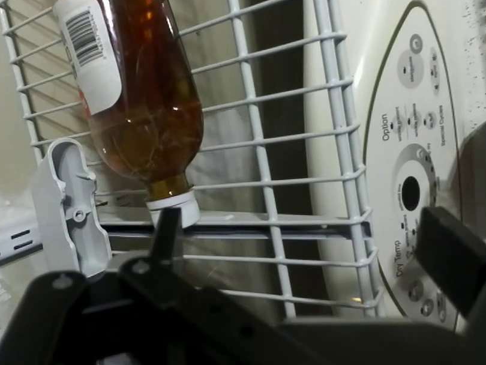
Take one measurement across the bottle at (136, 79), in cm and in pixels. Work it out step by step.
True span ≈ 6.3 cm
Opposite edges: (81, 97), (188, 64)
Span in pixels = √((188 − 81)² + (97 − 64)²) = 112 px
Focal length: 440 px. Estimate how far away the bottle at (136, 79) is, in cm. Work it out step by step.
Distance = focal length × true span ÷ span in pixels = 440 × 6.3 ÷ 112 = 24.8 cm
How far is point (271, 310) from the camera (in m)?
0.303
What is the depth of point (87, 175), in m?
0.355
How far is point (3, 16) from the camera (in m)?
0.397
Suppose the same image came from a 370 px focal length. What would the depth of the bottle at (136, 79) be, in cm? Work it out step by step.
Distance = focal length × true span ÷ span in pixels = 370 × 6.3 ÷ 112 = 20.8 cm
